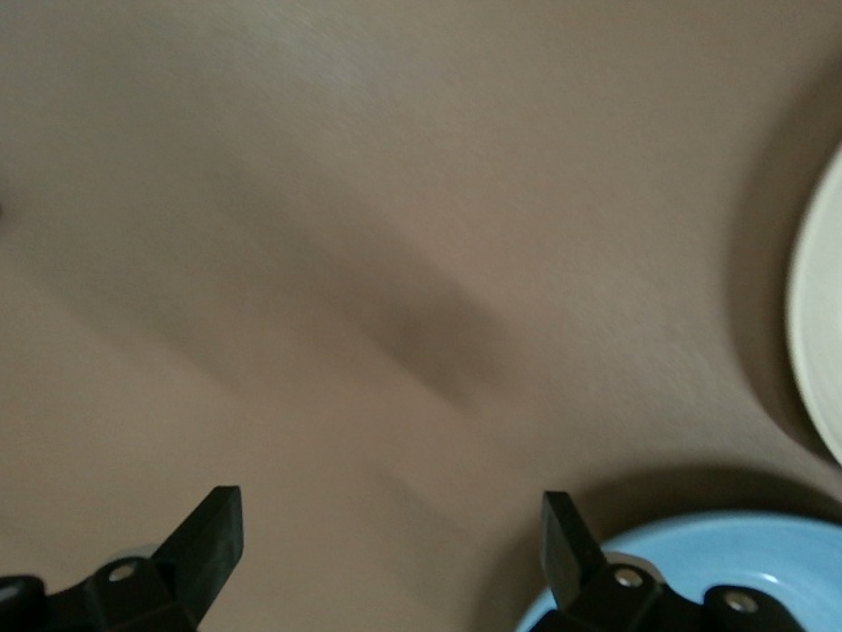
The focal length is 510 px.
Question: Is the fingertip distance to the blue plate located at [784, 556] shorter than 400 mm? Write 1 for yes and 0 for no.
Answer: 1

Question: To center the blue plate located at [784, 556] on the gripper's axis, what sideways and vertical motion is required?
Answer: right 160 mm and down 40 mm

